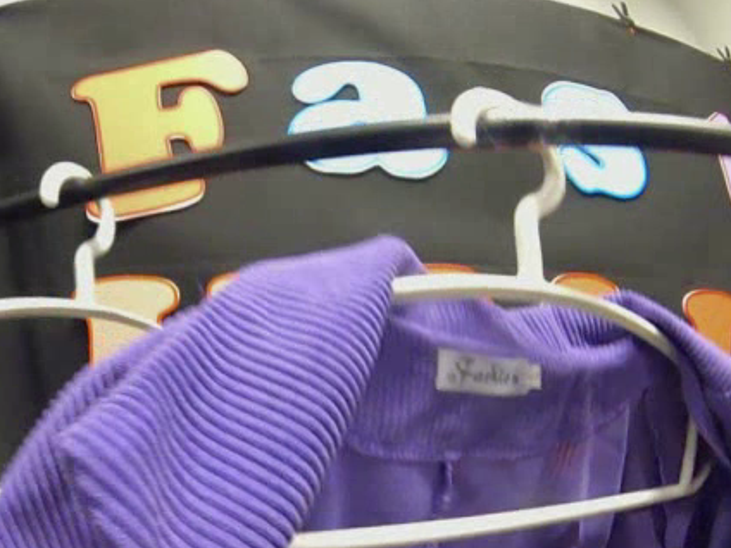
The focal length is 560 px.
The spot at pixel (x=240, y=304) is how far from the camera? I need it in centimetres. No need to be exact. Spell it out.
fourteen centimetres
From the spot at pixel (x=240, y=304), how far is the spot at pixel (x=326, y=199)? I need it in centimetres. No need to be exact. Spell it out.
sixty-eight centimetres
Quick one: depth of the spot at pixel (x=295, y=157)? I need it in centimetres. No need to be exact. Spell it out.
twenty-seven centimetres
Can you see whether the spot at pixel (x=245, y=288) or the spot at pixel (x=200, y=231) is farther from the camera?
the spot at pixel (x=200, y=231)
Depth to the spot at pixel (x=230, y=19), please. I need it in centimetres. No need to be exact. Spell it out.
eighty-nine centimetres
